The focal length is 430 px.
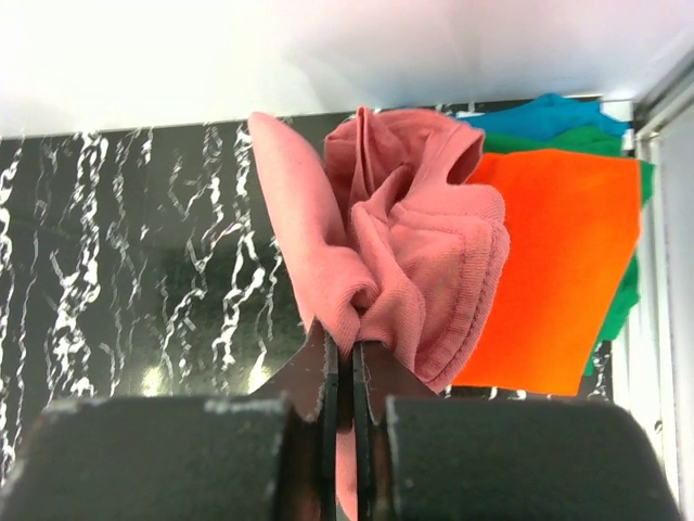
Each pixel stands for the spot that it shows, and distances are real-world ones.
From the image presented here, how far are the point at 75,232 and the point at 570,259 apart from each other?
0.55m

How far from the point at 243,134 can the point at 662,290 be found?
0.47 meters

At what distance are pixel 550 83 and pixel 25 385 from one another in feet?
2.24

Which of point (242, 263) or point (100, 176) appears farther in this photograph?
point (100, 176)

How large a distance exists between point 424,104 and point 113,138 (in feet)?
1.27

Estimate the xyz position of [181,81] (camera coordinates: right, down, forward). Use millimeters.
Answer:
(-166, -179, 413)

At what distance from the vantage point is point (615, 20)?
306mm

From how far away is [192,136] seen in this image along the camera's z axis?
1.662 feet

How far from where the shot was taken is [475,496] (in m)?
0.03

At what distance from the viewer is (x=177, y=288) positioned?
0.49 meters

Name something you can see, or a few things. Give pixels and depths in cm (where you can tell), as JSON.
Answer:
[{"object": "orange t-shirt", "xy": [553, 261], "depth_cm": 33.1}, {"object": "pink t-shirt", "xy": [412, 250]}]

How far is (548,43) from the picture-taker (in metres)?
0.34

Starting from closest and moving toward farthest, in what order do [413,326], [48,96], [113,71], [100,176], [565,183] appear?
[413,326] → [565,183] → [113,71] → [48,96] → [100,176]

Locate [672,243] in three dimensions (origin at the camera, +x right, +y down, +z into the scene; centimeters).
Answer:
(31.6, -2.1, 41.3)

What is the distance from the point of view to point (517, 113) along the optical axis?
0.42 meters

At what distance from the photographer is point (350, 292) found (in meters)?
0.11

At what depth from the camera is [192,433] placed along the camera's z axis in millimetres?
32

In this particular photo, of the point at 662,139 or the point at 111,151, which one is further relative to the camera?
the point at 111,151
